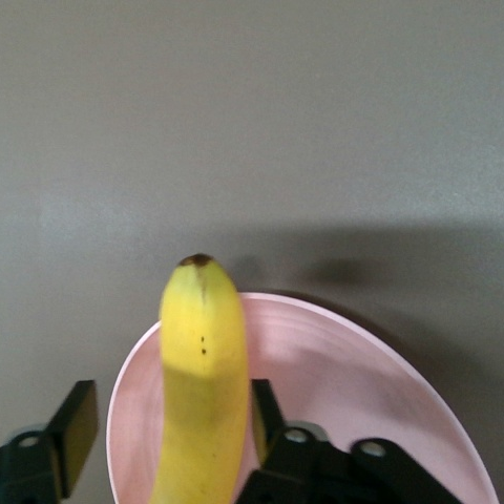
**Question:** Along the tool's pointing axis, how far past the tip is the pink plate at (334, 390)? Answer in m.
**Answer:** 0.029m

**Question:** Is the gripper's aim off the pink plate at (334, 390) by no more than 0.05m?
**Answer:** No

**Question:** How does the arm need to move the fingertips, in the gripper frame, to reach the banana at (203, 390)? Answer in m.
**Answer:** Right by 0.012m, up by 0.006m and back by 0.003m

